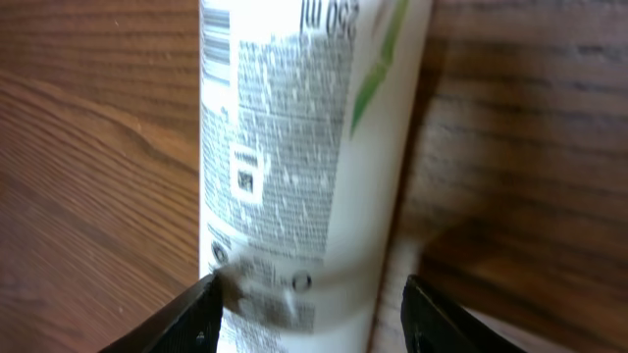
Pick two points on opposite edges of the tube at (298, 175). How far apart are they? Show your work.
Actual span ≈ 5.1 cm
Edge pixels: (200, 175), (398, 176)
Span in pixels = sqrt((398 - 200)^2 + (176 - 175)^2) = 198 px
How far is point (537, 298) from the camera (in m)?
0.087
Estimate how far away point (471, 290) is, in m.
0.094
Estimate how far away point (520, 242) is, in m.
0.086
